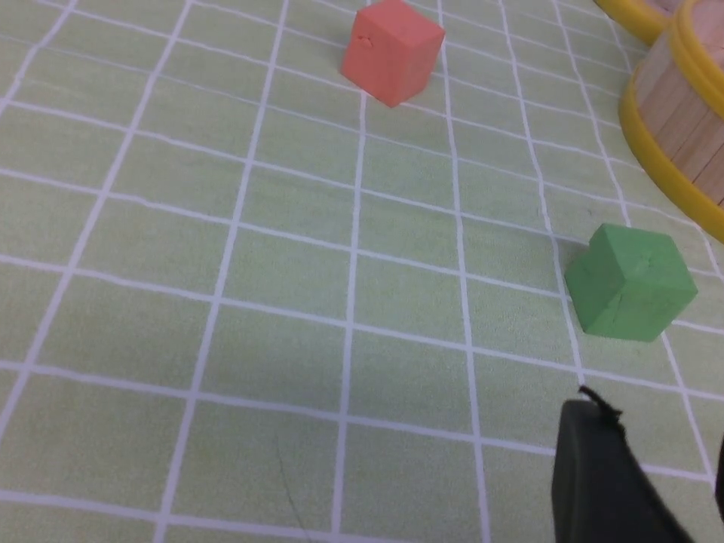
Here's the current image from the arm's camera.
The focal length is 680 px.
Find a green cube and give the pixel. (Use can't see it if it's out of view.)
(x=630, y=283)
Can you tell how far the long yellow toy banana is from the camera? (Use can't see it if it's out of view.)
can't see it
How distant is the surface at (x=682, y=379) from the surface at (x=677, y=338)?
approx. 0.024 m
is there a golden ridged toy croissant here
no
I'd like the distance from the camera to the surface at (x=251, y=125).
approx. 0.319 m
